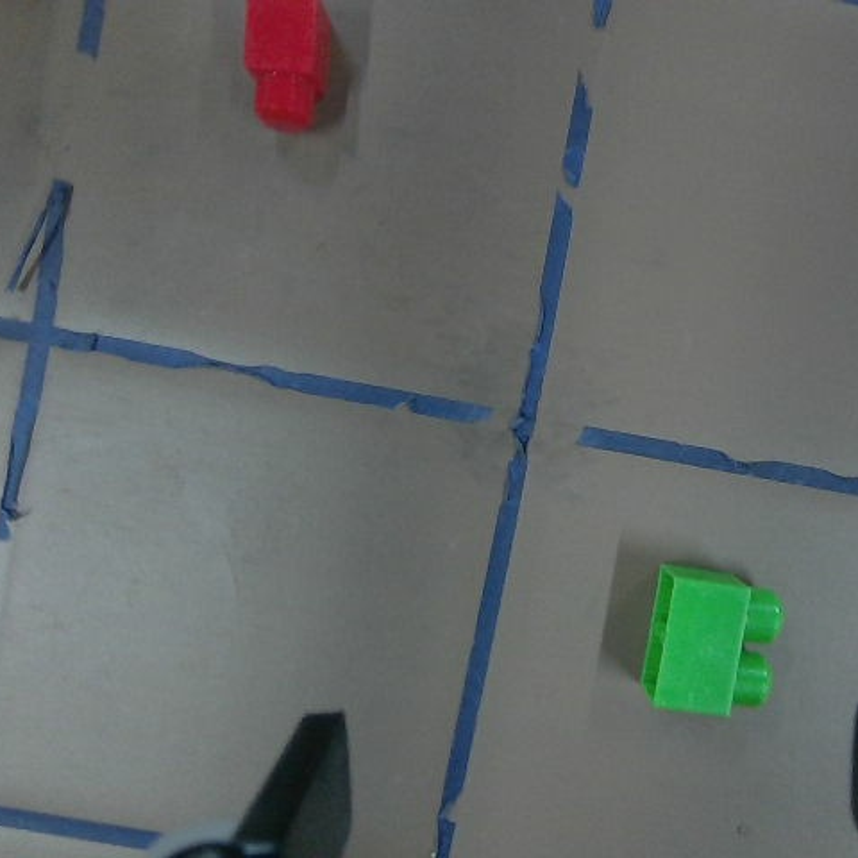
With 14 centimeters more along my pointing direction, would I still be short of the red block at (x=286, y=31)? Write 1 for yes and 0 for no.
1

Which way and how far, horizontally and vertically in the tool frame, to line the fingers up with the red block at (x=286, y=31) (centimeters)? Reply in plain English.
The sideways and vertical offset from the gripper's axis to the red block at (x=286, y=31) is 12.3 centimeters to the left and 21.2 centimeters up.

